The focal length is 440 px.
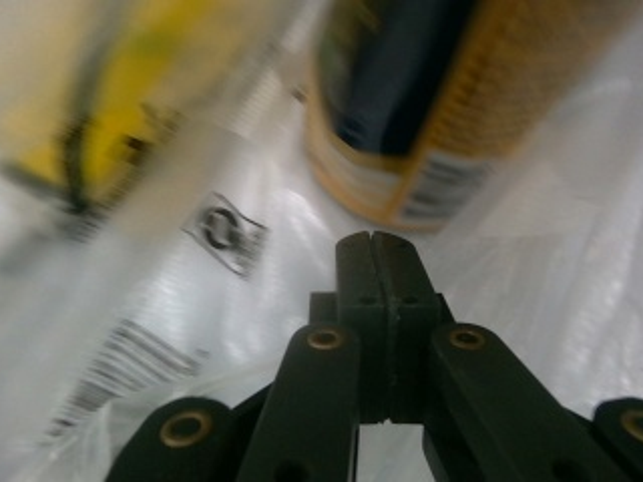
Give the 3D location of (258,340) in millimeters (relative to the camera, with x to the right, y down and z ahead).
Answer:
(-15, 24, 105)

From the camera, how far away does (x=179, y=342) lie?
0.103m

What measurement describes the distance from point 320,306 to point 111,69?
8.7 centimetres

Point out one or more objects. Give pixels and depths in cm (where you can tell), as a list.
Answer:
- bottle [406, 129]: 8.0 cm
- bag film [605, 250]

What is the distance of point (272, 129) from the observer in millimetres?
122

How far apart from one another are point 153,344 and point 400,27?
0.277 ft

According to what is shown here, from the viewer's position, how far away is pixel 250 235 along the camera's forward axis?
11.4 cm

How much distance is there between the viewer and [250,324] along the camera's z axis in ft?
0.357

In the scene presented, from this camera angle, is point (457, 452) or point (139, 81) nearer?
point (457, 452)

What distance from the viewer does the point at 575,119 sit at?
146 millimetres

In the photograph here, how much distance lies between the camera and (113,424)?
0.098m

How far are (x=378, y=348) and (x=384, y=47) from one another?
0.051 meters

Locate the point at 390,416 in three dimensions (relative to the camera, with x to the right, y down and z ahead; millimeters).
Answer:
(13, 33, 80)

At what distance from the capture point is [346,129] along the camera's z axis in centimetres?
9.0

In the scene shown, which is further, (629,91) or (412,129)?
(629,91)

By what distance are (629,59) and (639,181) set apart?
4.7cm

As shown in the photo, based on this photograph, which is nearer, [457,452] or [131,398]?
[457,452]

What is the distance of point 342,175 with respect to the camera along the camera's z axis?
0.341 feet
